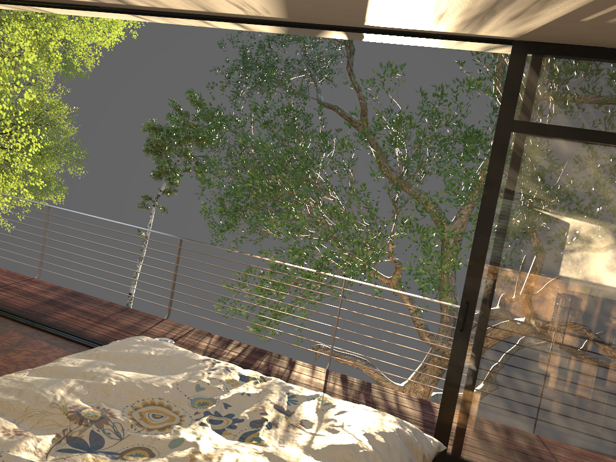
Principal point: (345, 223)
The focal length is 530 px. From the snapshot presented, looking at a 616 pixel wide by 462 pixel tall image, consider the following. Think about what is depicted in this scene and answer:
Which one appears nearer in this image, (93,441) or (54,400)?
(93,441)

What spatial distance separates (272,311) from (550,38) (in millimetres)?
6533

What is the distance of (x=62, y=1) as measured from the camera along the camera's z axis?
12.8 feet

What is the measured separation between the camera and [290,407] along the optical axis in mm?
2206

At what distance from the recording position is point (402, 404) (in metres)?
3.94

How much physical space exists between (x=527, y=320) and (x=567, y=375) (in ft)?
1.15

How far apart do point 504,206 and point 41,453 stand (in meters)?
2.39

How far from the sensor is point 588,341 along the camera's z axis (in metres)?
2.81

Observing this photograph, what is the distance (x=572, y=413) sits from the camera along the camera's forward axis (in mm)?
2841

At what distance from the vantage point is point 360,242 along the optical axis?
7.02 metres

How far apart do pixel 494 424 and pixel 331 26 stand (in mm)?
2544

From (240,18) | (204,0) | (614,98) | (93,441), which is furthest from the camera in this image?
(240,18)

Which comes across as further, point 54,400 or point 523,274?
point 523,274

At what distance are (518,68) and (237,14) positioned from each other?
1765mm

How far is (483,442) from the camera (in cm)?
300

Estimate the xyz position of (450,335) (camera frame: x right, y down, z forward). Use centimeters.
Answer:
(237, 253, 1195)

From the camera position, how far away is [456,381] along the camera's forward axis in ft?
9.98

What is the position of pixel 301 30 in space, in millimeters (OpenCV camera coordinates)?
(-319, -1393, 3857)

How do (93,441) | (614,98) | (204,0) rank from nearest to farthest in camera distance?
(93,441), (614,98), (204,0)

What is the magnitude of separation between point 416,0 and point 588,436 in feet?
7.76

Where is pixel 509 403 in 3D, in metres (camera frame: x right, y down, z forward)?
(0.91, 1.00, 2.95)

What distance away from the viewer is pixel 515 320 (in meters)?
2.94

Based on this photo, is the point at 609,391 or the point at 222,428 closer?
the point at 222,428
